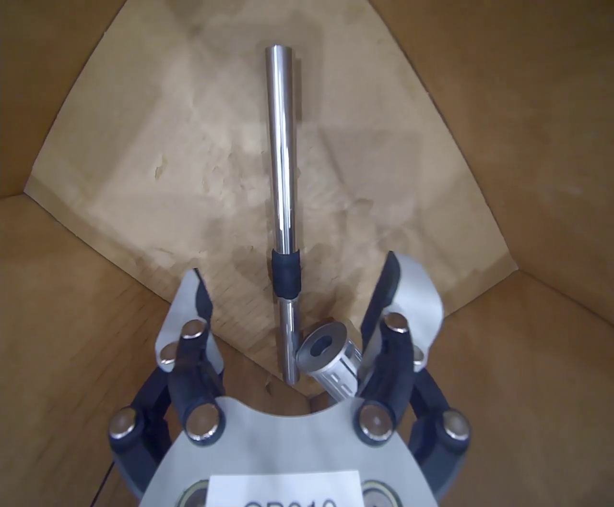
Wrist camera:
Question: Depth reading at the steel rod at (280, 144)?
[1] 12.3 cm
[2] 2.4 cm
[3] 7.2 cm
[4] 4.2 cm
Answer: [1]

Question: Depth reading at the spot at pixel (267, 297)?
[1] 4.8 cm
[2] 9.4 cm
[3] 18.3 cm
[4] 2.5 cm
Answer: [3]

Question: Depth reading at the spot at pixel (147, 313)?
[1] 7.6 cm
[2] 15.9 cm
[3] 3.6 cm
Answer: [2]

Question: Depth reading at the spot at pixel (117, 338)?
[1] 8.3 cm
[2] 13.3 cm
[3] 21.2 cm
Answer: [2]

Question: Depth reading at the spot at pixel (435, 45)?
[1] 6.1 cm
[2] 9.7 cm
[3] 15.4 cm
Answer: [2]

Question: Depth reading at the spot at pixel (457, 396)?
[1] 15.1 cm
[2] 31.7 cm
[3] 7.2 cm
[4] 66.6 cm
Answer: [1]

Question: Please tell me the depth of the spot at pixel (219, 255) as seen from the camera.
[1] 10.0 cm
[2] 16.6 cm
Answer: [2]

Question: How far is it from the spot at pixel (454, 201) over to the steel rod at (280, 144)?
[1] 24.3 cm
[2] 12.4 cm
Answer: [2]

